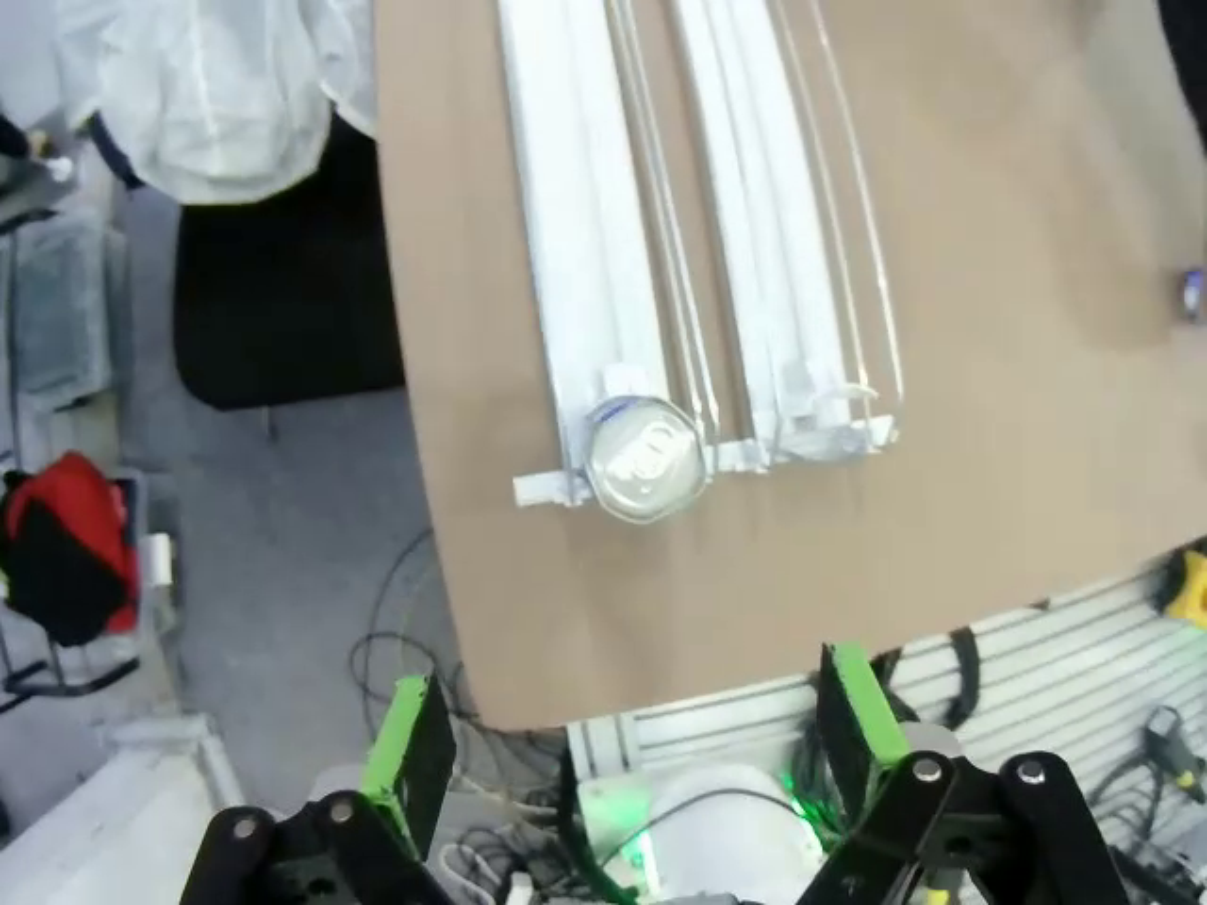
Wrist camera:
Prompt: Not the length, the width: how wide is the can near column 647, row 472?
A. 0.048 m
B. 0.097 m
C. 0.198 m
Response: A. 0.048 m

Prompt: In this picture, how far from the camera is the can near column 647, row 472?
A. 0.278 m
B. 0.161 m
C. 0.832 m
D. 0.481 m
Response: A. 0.278 m

